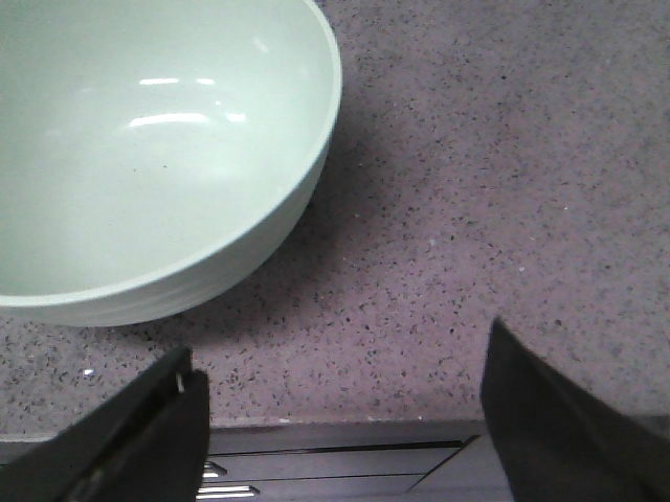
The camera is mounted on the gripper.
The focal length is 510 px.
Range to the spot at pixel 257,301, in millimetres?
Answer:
265 mm
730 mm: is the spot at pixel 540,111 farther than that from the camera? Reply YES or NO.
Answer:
NO
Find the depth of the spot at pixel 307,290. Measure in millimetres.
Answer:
268 mm
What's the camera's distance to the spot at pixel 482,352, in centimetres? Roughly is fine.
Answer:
25 cm
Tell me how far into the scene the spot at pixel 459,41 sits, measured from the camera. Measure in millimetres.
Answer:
363 mm
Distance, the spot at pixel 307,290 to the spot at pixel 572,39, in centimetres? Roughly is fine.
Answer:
26 cm
